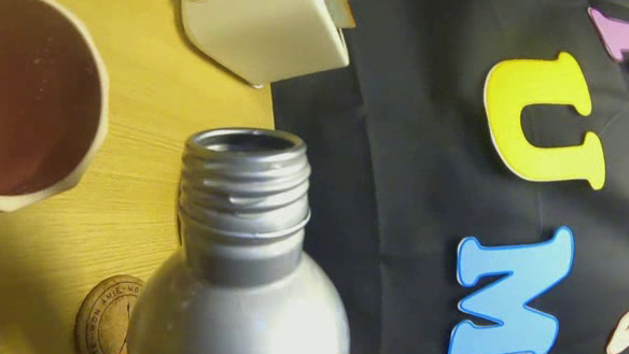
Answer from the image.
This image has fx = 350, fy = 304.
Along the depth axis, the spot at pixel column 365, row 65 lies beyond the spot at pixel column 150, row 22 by 36.4 cm.
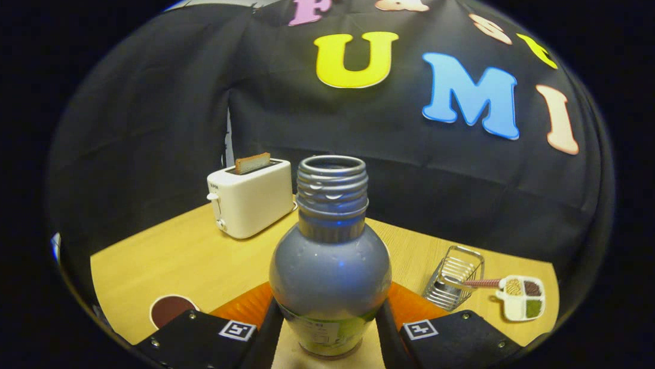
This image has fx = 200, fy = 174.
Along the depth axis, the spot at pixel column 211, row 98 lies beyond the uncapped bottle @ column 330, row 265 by 71.7 cm.
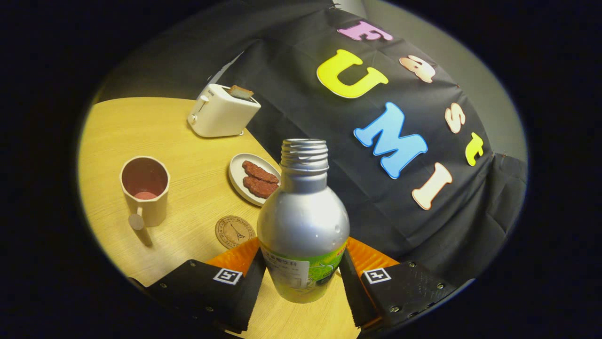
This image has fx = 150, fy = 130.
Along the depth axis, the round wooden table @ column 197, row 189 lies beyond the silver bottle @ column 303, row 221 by 21.4 cm.
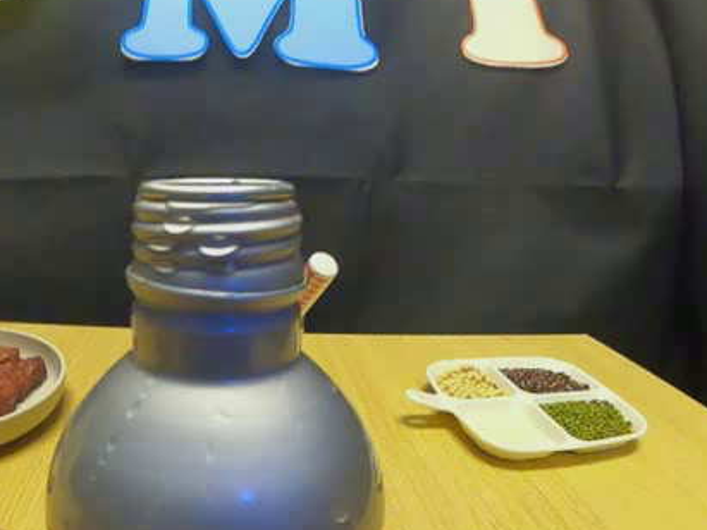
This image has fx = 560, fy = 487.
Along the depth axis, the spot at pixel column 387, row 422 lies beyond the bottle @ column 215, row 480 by 30.9 cm.
